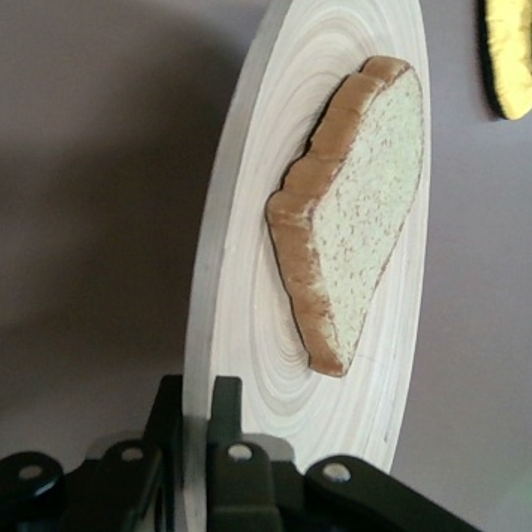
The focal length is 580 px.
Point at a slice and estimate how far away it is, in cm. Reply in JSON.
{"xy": [336, 215], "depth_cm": 23.7}
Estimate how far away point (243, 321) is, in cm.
21.4
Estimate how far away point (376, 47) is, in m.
0.283
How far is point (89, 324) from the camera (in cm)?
27.7
